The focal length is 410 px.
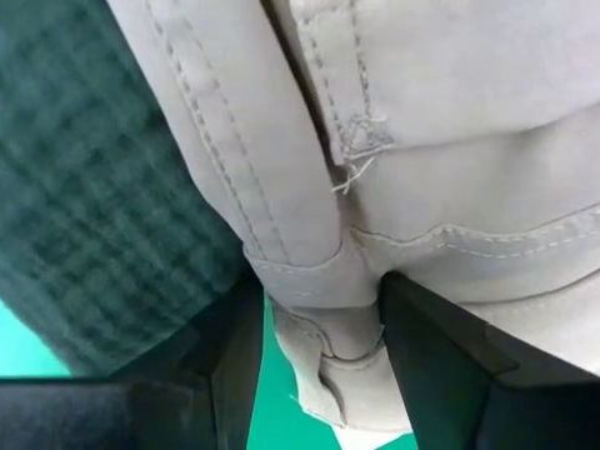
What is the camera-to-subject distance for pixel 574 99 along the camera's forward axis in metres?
0.076

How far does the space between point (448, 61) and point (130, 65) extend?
57 millimetres

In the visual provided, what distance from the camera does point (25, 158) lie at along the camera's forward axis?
0.076 m

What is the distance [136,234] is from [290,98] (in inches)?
1.75

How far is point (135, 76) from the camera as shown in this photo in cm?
7.5

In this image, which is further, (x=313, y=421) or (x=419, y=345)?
(x=313, y=421)

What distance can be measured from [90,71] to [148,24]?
0.016m

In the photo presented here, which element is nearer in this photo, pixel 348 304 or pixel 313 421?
pixel 348 304

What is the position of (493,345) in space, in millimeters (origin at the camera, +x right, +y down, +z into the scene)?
(32, 20, 69)

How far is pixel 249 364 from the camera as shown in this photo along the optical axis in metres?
0.082

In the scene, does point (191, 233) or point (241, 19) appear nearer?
point (241, 19)

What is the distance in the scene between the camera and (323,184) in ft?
0.271

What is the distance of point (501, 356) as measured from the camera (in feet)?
0.213

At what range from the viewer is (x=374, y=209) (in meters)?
0.091

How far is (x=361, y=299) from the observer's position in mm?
102

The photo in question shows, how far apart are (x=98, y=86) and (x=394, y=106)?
5.5 centimetres

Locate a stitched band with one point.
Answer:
(319, 338)

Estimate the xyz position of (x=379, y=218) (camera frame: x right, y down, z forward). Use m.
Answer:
(0.018, -0.002, 0.092)
